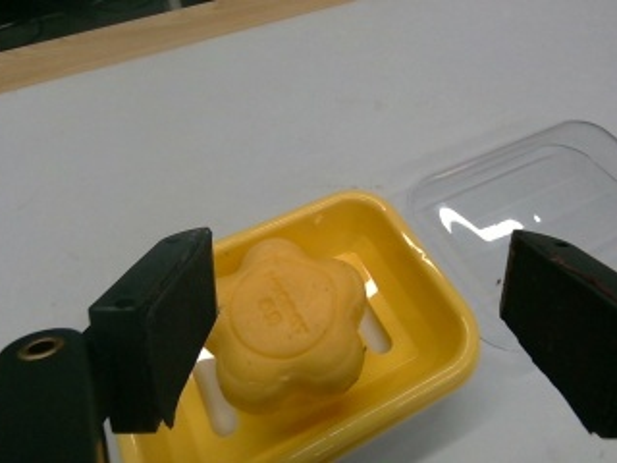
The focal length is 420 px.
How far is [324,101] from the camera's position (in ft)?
0.909

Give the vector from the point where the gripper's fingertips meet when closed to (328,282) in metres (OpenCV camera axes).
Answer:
(-0.005, 0.011, 0.039)

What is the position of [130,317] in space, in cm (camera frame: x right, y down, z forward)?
(-2.7, 1.3, 6.5)

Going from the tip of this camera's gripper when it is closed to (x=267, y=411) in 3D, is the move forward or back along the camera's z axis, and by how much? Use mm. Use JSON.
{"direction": "forward", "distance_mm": 27}

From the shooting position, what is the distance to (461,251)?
211mm

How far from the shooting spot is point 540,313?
0.270 ft

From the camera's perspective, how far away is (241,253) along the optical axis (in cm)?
17.6

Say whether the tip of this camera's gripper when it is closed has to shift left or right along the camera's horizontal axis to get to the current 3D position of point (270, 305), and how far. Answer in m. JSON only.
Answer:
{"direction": "left", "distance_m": 0.025}

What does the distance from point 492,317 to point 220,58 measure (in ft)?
0.816

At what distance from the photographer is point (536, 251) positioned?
0.273 feet

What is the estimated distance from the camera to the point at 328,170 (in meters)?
0.243

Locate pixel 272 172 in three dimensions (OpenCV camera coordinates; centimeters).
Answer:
(-2.0, -3.4, 24.3)

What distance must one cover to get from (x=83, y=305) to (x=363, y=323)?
13.1 cm

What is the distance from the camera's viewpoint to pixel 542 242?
0.283 feet

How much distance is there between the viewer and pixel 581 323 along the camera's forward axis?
7.2 cm

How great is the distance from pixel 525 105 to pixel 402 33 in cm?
11.0

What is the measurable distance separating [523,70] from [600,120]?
0.063m

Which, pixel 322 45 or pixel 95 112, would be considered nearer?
pixel 95 112

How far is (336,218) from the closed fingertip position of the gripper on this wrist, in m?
0.078

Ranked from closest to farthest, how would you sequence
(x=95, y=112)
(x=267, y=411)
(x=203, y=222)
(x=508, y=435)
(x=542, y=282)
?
(x=542, y=282) < (x=267, y=411) < (x=508, y=435) < (x=203, y=222) < (x=95, y=112)

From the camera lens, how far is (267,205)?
23.0 cm

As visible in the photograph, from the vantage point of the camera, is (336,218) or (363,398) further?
(336,218)

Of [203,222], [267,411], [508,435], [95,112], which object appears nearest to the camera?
[267,411]

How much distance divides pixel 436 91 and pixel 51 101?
0.844ft

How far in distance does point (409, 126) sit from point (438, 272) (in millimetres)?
130

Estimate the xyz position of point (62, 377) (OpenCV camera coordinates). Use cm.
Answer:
(-3.4, 2.0, 5.8)
